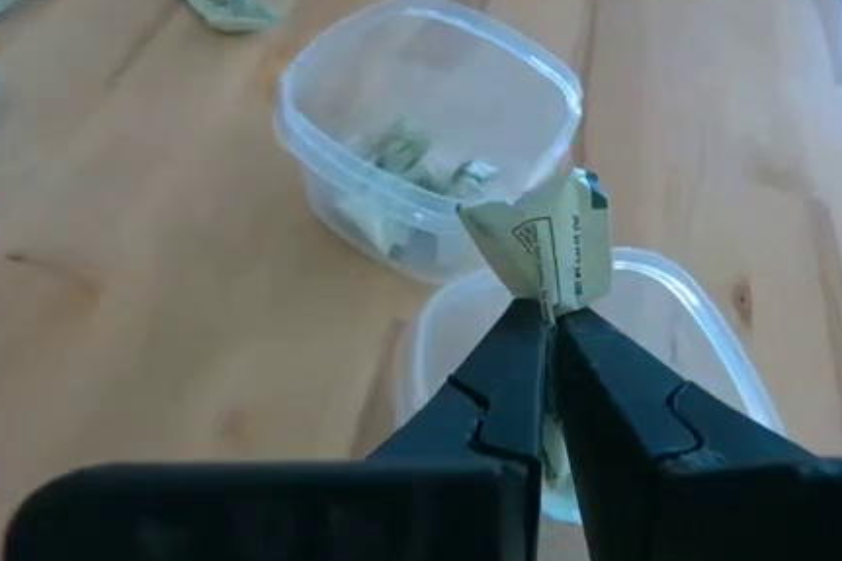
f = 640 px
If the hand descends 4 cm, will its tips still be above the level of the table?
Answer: Yes
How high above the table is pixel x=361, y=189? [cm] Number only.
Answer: 5.2
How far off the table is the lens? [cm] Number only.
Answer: 19.0
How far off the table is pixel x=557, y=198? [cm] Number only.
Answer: 11.5
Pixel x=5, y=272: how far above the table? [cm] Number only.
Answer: 0.0
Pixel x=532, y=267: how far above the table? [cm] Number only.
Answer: 10.7
